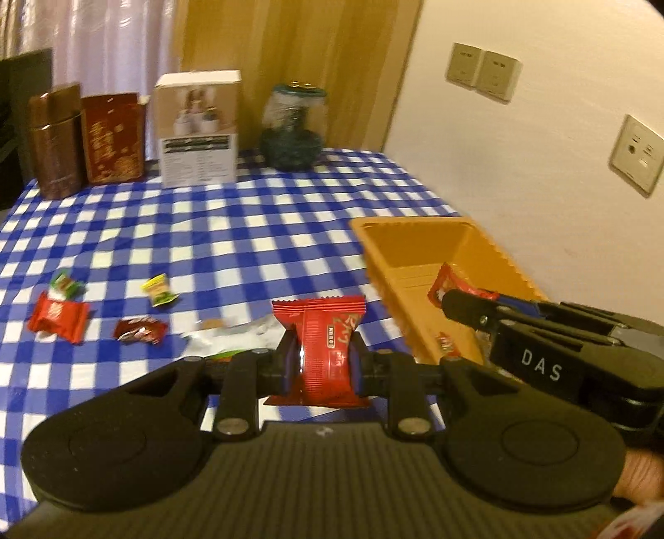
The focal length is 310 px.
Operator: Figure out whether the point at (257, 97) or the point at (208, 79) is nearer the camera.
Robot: point at (208, 79)
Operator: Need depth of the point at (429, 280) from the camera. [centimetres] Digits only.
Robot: 40.5
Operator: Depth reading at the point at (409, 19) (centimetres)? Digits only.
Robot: 54.0
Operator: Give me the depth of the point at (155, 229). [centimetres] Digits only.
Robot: 38.7
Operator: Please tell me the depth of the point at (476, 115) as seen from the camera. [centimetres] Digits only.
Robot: 49.6
